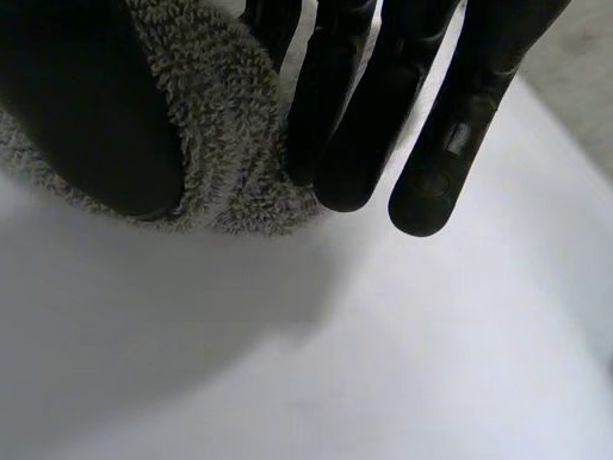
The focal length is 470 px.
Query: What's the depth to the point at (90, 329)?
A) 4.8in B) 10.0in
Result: A)
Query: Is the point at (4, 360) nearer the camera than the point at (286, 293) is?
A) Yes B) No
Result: A)
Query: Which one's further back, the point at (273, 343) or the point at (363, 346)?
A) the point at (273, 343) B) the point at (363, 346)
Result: B)
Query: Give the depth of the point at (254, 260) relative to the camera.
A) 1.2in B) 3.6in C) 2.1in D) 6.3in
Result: D)
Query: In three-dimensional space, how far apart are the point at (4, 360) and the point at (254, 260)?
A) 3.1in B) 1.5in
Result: A)
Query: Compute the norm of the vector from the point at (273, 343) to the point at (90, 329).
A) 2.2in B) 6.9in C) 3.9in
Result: A)
